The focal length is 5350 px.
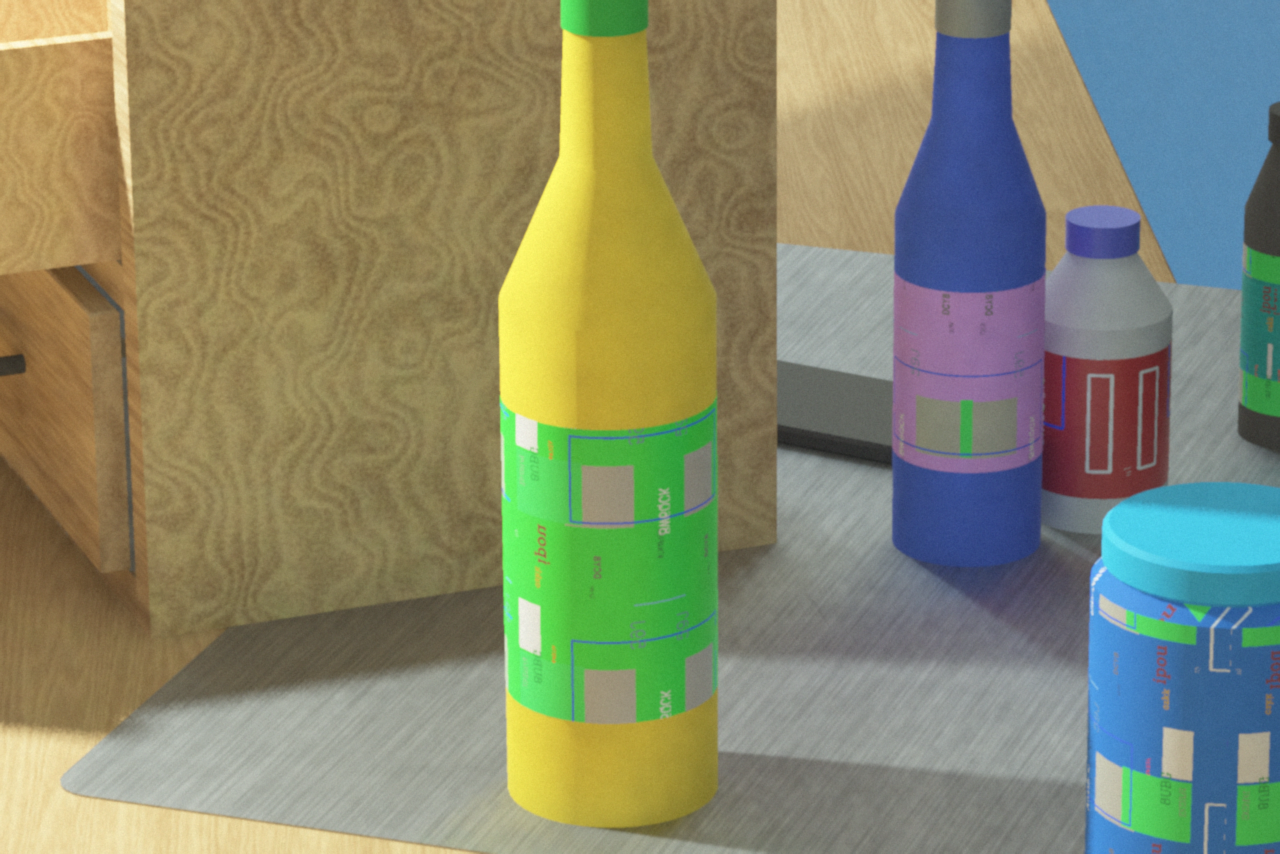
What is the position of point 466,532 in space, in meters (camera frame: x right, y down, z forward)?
(-0.068, 0.041, 2.105)

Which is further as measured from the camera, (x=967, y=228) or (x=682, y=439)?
(x=967, y=228)

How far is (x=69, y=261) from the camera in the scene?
2.037m

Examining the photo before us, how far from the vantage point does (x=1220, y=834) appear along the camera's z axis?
5.874 ft

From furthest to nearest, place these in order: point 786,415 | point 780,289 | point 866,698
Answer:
point 780,289 → point 786,415 → point 866,698

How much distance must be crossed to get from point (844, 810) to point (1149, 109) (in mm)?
3464

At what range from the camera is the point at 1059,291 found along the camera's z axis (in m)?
2.147

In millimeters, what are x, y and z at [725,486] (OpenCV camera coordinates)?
(34, 24, 2142)

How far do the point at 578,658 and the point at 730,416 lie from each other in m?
0.275

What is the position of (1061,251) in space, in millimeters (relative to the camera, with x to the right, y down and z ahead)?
(198, -82, 2513)

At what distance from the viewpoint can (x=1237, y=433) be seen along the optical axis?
7.464 feet

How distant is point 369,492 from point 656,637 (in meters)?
0.239

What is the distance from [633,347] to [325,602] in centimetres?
29.7

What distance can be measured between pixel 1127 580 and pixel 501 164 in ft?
1.254

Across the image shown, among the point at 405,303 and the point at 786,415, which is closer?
the point at 405,303

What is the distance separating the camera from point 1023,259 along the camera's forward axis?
2096 millimetres

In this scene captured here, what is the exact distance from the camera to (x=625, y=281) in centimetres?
183.6

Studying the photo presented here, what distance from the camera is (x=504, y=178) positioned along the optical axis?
2.062 meters

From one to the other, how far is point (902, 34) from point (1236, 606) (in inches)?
44.60

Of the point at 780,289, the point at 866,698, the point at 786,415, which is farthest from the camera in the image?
the point at 780,289

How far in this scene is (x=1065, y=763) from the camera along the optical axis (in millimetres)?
1948

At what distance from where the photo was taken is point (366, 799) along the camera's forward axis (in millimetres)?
1923

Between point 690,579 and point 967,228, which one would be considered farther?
point 967,228
